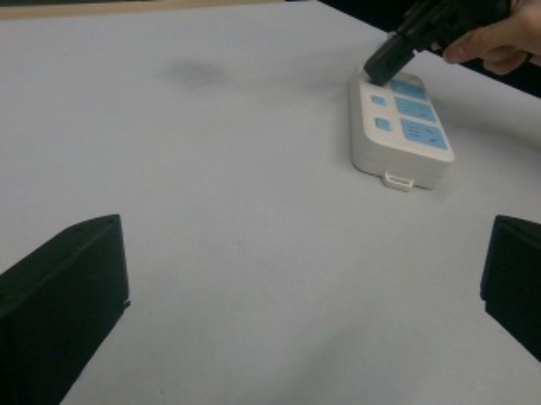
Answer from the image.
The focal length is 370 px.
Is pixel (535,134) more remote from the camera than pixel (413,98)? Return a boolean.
True
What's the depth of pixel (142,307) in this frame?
Around 16.8 centimeters
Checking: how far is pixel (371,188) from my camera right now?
Around 27.2 centimeters
